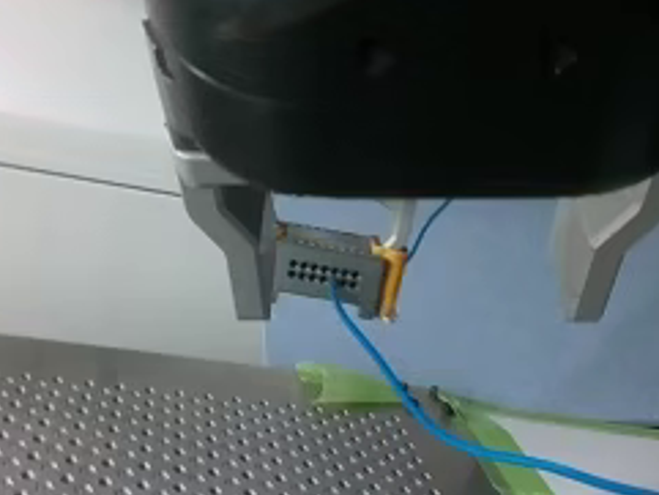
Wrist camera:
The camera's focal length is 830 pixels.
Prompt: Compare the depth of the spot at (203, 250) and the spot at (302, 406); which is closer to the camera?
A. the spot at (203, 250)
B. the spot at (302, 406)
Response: B

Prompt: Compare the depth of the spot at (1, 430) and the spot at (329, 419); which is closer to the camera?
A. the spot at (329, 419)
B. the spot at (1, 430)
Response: B

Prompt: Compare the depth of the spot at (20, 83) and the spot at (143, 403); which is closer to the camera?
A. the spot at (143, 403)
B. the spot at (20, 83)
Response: A

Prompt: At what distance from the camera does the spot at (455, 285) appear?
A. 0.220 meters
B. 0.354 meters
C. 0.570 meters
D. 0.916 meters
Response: D

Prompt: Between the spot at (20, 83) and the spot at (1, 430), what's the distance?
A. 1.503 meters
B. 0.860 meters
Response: B

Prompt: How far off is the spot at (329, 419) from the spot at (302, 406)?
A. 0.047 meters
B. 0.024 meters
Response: B

